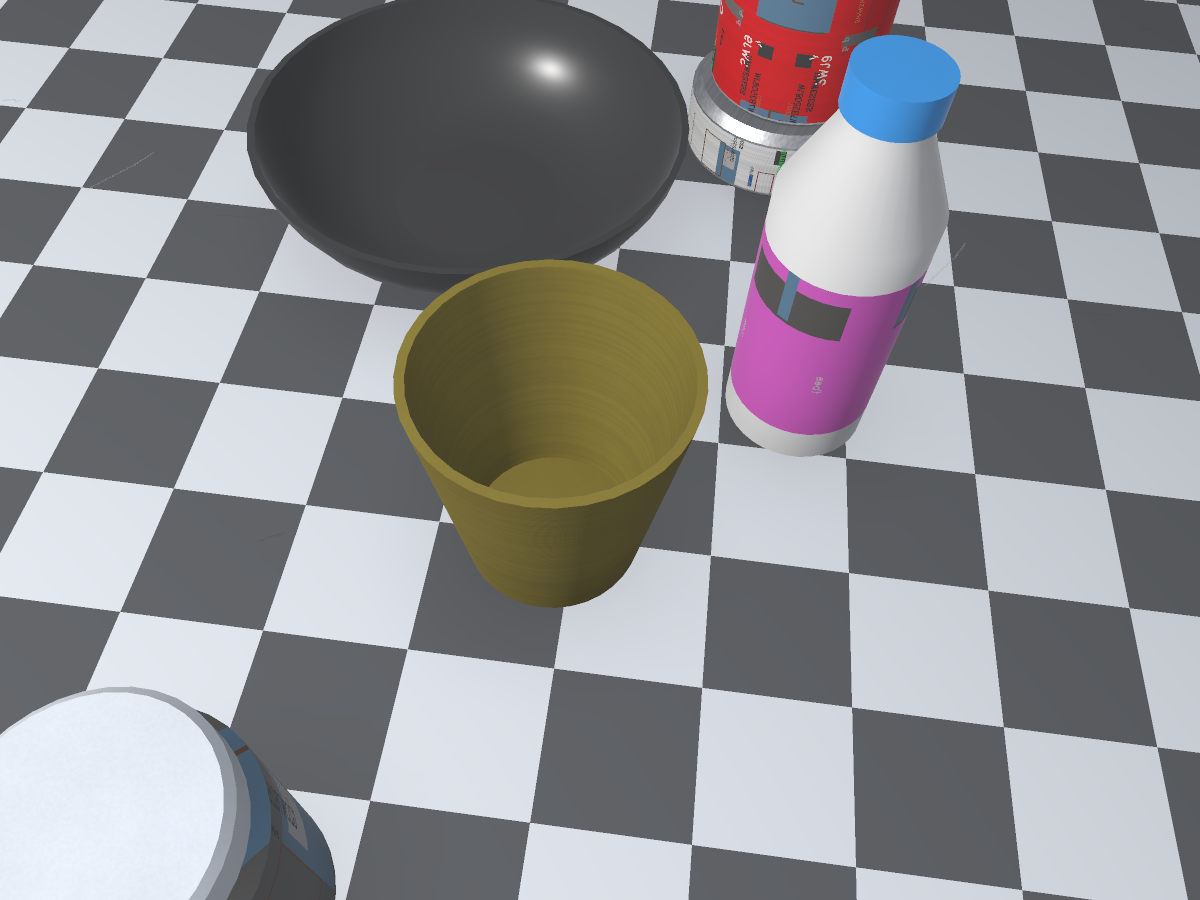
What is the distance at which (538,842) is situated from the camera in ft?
0.952

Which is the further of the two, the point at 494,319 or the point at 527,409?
the point at 527,409

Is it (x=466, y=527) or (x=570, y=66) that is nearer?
(x=466, y=527)

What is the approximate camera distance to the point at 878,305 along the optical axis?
0.302 m

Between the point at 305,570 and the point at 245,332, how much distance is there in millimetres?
116

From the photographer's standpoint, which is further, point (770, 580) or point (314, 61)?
point (314, 61)

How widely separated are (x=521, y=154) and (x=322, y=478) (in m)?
0.192

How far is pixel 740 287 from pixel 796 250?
0.126m

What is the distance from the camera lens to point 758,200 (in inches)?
17.77

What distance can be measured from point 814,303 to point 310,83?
26.3 cm

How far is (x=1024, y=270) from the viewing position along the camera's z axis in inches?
17.00

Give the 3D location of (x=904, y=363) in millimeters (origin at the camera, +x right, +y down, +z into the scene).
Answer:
(126, -36, 399)

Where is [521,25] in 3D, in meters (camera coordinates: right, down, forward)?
(-0.037, -0.202, 0.459)

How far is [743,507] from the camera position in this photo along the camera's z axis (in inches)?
14.10

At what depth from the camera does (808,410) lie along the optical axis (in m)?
0.347

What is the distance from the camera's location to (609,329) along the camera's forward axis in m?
0.311

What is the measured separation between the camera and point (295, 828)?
0.779 ft
